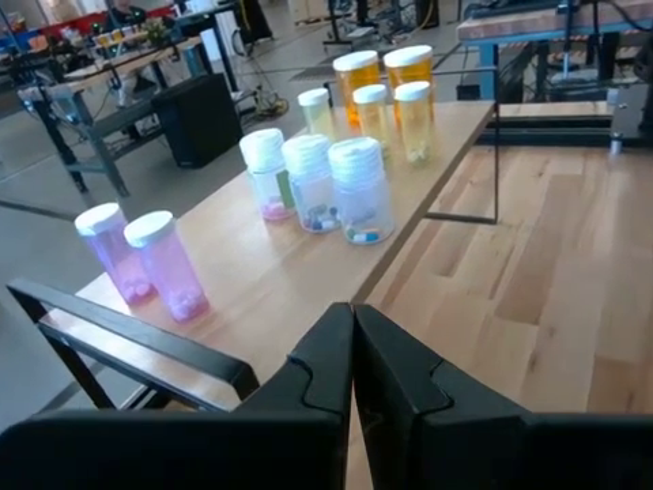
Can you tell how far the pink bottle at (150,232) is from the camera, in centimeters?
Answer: approx. 23.0 cm
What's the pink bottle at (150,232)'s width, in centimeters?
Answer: approx. 2.3 cm
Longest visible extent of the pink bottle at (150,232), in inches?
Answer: approx. 2.5 in
